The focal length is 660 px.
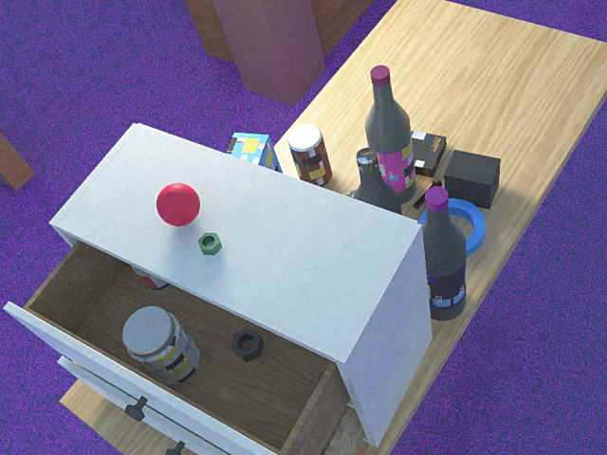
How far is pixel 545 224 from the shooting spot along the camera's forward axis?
1.93 metres

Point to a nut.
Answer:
(244,337)

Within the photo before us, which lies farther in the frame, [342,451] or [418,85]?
[418,85]

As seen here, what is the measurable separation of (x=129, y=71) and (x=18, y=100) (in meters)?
0.48

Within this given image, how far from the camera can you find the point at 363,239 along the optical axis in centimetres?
81.0

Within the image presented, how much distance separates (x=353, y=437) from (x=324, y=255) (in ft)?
0.99

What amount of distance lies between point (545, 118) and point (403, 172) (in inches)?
13.18

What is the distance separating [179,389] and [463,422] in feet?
3.20

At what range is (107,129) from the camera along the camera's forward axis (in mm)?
2528

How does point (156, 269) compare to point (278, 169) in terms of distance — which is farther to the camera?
point (278, 169)

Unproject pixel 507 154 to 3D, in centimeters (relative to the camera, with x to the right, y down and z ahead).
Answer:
(38.7, -13.7, 124.8)

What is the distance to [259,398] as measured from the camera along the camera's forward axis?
0.89 meters

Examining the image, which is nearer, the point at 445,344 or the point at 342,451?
the point at 342,451

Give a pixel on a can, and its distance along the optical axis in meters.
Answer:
(310, 154), 1.208 meters

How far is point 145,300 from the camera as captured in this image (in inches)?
39.96

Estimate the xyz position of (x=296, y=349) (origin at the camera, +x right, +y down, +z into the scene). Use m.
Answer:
(-0.010, 0.170, 0.920)

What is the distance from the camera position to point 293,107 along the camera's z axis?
7.854 ft

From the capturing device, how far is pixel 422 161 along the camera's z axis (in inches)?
49.07

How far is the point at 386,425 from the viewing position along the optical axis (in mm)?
999
